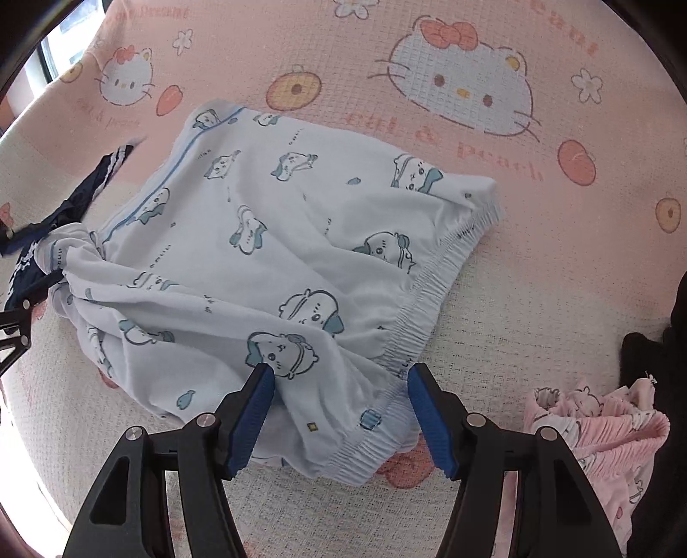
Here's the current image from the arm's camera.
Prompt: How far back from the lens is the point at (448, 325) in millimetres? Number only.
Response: 148

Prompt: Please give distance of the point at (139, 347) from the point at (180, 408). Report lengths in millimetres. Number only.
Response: 35

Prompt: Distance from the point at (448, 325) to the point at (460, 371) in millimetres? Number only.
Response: 29

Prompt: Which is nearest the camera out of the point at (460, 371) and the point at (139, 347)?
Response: point at (139, 347)

